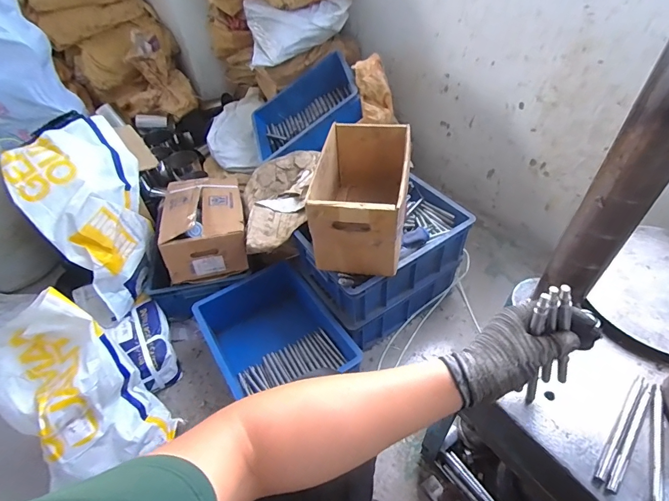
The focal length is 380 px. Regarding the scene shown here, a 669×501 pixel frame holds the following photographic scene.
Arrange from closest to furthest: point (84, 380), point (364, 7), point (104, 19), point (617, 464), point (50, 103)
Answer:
point (617, 464)
point (84, 380)
point (50, 103)
point (364, 7)
point (104, 19)

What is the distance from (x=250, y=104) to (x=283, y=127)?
230mm

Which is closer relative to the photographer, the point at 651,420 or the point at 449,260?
the point at 651,420

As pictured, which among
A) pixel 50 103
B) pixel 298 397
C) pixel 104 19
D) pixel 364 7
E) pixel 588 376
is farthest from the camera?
pixel 104 19

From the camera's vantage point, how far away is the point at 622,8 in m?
0.870

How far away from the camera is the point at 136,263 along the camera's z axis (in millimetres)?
1054

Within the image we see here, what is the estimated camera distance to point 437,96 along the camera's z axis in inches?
51.46

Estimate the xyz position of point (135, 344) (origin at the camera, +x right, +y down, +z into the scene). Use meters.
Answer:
(-0.519, 0.246, 0.997)

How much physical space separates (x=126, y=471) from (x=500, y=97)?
123.9 cm

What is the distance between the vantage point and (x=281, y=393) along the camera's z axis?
39.6 cm

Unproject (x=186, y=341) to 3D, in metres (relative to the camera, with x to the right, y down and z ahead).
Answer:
(-0.431, 0.268, 1.112)

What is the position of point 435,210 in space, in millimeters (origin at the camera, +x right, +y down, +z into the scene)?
(277, -109, 1052)

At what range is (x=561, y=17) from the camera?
925 millimetres

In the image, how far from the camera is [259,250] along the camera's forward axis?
0.994m

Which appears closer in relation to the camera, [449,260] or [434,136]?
[449,260]

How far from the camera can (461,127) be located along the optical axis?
1.298 metres

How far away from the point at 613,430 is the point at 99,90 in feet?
6.793

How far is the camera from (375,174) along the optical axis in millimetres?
1005

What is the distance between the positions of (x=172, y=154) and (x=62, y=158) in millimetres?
630

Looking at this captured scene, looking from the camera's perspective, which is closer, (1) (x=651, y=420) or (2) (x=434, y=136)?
(1) (x=651, y=420)

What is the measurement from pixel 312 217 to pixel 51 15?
1611 mm

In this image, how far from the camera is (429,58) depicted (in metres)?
1.269

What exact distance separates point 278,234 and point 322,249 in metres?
0.201
